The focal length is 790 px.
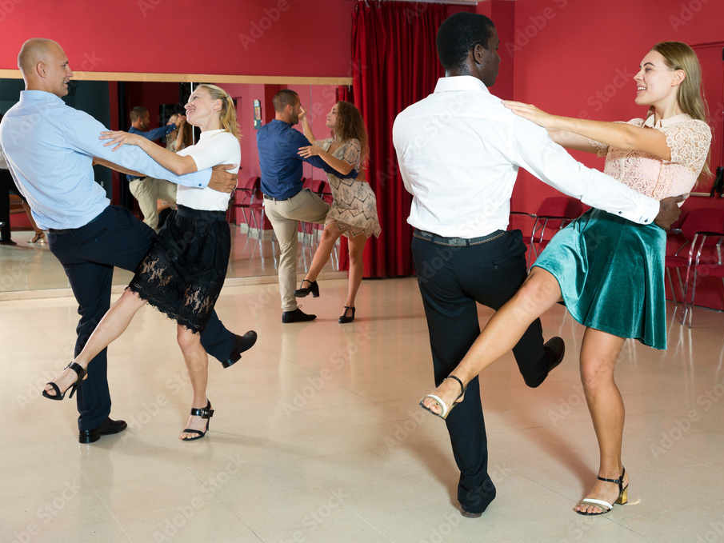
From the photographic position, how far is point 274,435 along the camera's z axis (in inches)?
139

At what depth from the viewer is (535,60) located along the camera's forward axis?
827cm

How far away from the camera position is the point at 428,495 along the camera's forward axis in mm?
2883

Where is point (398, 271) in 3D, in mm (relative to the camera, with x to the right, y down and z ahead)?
(384, 0, 8451)

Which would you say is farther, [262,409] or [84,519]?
[262,409]

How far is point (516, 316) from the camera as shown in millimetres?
2462

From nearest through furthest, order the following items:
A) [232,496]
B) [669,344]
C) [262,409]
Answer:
1. [232,496]
2. [262,409]
3. [669,344]

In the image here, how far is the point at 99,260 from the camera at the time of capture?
330 cm

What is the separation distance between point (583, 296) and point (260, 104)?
5871 millimetres

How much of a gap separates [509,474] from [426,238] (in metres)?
1.10

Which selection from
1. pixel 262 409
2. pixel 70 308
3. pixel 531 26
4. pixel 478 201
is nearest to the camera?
pixel 478 201

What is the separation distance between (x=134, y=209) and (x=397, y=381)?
177 inches

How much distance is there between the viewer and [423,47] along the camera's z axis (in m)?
8.22

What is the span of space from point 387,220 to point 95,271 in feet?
17.2

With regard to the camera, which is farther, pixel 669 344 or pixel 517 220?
pixel 517 220

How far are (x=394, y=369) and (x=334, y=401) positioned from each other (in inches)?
27.8

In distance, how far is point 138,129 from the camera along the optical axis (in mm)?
7663

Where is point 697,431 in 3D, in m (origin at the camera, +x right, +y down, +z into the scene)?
(1.49, 0.71, 3.51)

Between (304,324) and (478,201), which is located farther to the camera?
(304,324)

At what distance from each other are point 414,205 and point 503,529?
111 centimetres

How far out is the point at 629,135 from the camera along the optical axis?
2528 mm

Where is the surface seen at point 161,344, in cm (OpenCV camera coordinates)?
(-134, 49, 529)

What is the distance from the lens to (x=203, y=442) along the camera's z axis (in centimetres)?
346
